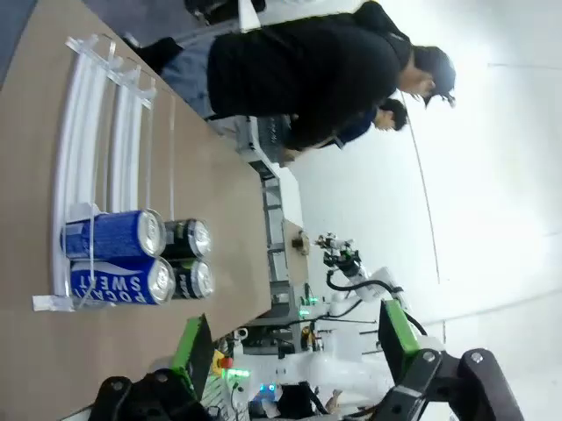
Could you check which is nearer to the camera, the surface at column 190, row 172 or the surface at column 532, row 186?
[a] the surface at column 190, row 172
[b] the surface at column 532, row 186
[a] the surface at column 190, row 172
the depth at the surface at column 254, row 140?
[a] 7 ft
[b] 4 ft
[b] 4 ft
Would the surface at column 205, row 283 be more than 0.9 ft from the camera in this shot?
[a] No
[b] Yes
[b] Yes
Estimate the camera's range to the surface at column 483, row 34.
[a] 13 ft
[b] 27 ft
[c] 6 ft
[a] 13 ft
